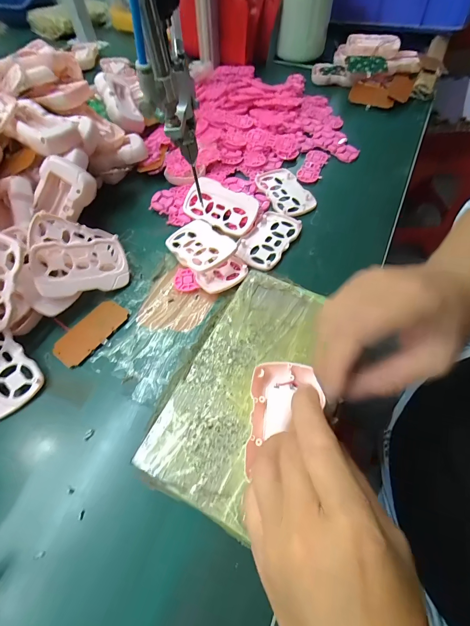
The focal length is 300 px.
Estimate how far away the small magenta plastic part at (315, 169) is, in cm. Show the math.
Endpoints: (321, 150), (304, 183)
Actual size ~ 5.4 cm
Apparent size = sqrt((321 - 304)**2 + (183 - 150)**2) = 37 px
Depth = focal length * actual size / apparent size = 300 * 5.4 / 37 = 43.8 cm
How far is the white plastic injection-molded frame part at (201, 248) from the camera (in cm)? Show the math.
Endpoints: (181, 264), (219, 232)
Actual size ~ 5.6 cm
Apparent size = sqrt((219 - 181)**2 + (264 - 232)**2) = 50 px
Depth = focal length * actual size / apparent size = 300 * 5.6 / 50 = 33.6 cm
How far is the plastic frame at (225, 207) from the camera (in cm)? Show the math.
Endpoints: (187, 193), (255, 222)
Actual size ~ 9.0 cm
Apparent size = sqrt((255 - 187)**2 + (222 - 193)**2) = 74 px
Depth = focal length * actual size / apparent size = 300 * 9.0 / 74 = 36.5 cm
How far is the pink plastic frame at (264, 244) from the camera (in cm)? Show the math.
Endpoints: (286, 216), (248, 266)
Actual size ~ 7.6 cm
Apparent size = sqrt((286 - 248)**2 + (266 - 216)**2) = 63 px
Depth = focal length * actual size / apparent size = 300 * 7.6 / 63 = 36.2 cm
